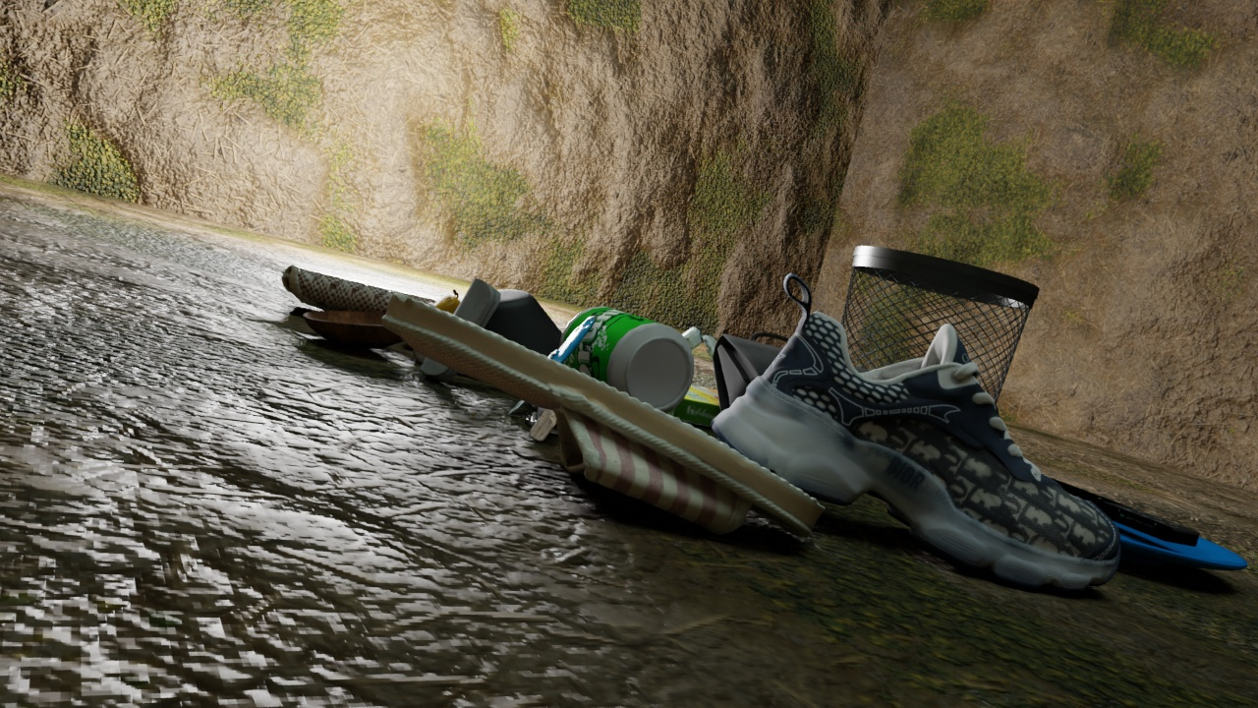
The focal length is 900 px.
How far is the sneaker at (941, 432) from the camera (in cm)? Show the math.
Edge pixels: (722, 398), (1114, 573)
Actual span parallel to the image plane ≈ 27.2 cm
Apparent span = √((1114 - 722)² + (573 - 398)²) = 429 px
Distance = focal length × actual span / apparent span = 900 × 27.2 / 429 = 57.1 cm
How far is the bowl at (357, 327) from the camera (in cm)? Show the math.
Edge pixels: (311, 328), (397, 335)
Actual span parallel to the image plane ≈ 7.7 cm
Apparent span = √((397 - 311)² + (335 - 328)²) = 86 px
Distance = focal length × actual span / apparent span = 900 × 7.7 / 86 = 80.6 cm
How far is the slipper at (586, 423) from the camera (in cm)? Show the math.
Edge pixels: (382, 320), (810, 529)
Actual span parallel to the image plane ≈ 26.2 cm
Apparent span = √((810 - 382)² + (529 - 320)²) = 476 px
Distance = focal length × actual span / apparent span = 900 × 26.2 / 476 = 49.5 cm
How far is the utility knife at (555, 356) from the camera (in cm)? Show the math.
Edge pixels: (590, 316), (513, 416)
Actual span parallel to the image plane ≈ 10.6 cm
Apparent span = √((590 - 513)² + (416 - 316)²) = 126 px
Distance = focal length × actual span / apparent span = 900 × 10.6 / 126 = 75.7 cm
